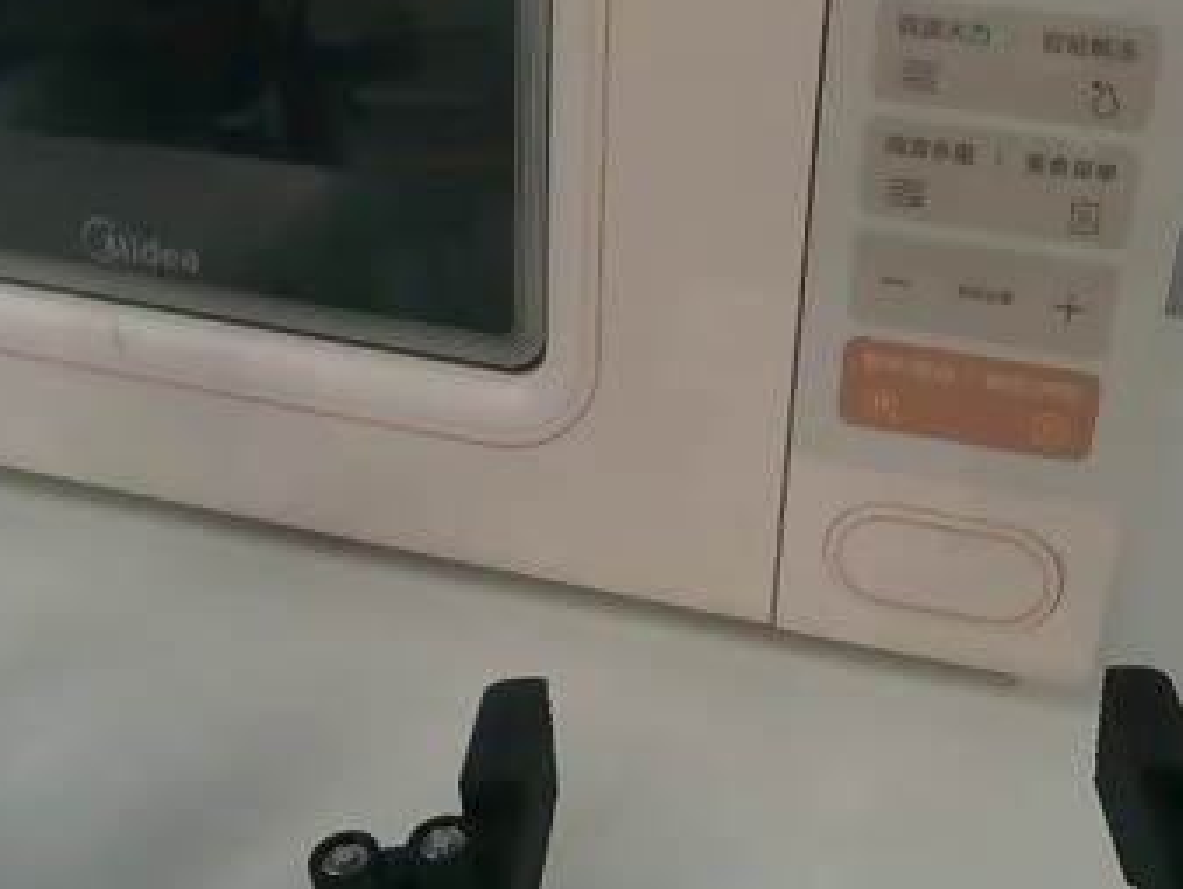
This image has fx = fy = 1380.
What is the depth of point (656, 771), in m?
0.32
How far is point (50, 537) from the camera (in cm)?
38.8
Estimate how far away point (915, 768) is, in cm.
33.2
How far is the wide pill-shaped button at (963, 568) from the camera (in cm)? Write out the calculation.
True size: about 5.8 cm
Opposite edges: (824, 545), (1062, 585)
Size in the image = sqrt((1062 - 824)^2 + (585 - 545)^2) = 241 px
Depth = focal length * true size / size in the image = 1380 * 5.8 / 241 = 33.2 cm
